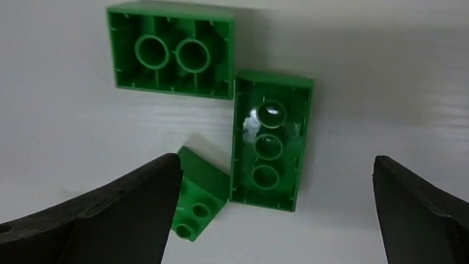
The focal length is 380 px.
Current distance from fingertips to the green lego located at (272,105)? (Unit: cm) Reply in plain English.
Right now, the green lego located at (272,105) is 2.6 cm from the gripper tips.
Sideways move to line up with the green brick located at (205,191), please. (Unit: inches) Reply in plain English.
For the fingers to line up with the green brick located at (205,191), the hand should shift 1.3 in left.
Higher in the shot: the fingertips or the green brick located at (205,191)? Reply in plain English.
The fingertips are higher in the shot.
